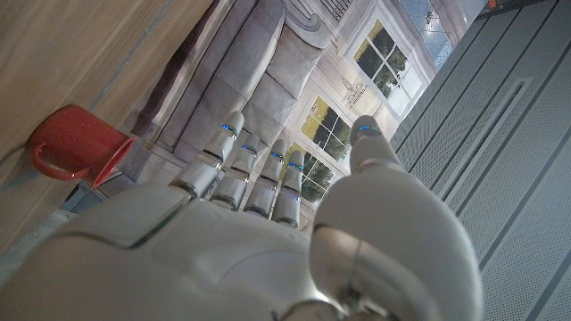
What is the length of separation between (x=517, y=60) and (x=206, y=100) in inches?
80.69

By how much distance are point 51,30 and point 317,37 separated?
67.3 cm

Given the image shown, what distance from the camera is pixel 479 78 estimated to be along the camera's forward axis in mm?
1489

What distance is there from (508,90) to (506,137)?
35.5 cm

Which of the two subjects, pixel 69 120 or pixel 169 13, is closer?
pixel 69 120

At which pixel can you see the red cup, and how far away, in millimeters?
[76, 145], 257 millimeters

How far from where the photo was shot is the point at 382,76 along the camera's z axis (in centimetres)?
81.7

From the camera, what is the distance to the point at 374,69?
0.797 meters

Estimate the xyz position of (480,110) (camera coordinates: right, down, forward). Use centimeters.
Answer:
(134.6, -36.7, 138.1)

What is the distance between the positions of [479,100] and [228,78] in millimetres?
1760

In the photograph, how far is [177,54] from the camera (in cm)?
56.5

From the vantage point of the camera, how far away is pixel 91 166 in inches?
10.45

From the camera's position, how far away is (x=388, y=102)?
867 mm

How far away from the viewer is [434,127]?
153.6 centimetres

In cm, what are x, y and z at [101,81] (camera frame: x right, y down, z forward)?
(-28.6, -12.2, 30.6)

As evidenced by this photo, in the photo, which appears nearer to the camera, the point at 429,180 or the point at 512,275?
the point at 512,275

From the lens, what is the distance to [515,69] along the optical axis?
135.5cm

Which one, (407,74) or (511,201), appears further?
(511,201)
